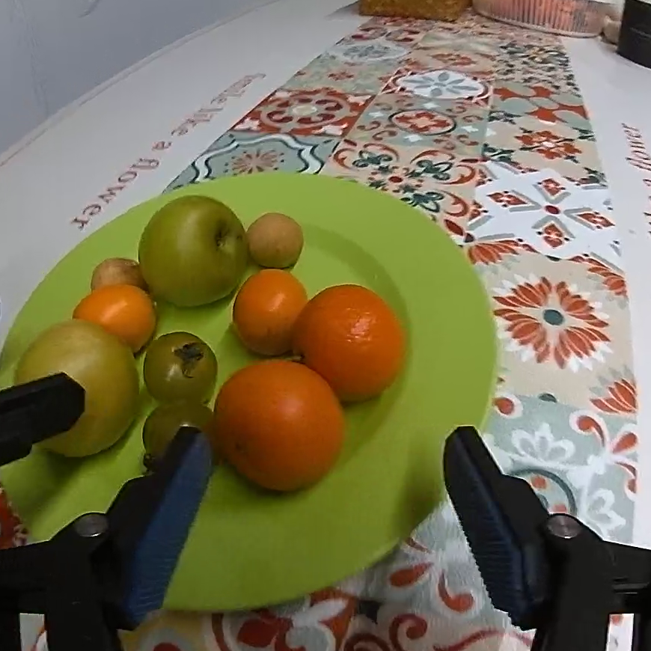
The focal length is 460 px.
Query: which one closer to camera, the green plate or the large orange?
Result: The large orange.
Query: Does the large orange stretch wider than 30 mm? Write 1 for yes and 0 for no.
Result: 1
